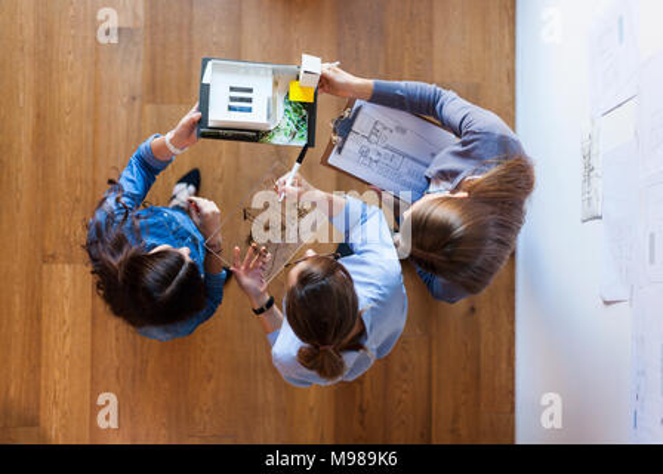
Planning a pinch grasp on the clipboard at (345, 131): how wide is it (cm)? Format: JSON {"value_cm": 21.6}
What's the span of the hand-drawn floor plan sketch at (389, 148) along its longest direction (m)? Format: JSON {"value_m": 0.291}
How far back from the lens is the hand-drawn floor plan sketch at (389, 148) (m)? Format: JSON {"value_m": 1.253}
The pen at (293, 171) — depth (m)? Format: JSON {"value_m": 1.203}
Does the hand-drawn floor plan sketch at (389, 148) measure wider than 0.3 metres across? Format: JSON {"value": false}
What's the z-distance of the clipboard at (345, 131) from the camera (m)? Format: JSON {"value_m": 1.264}
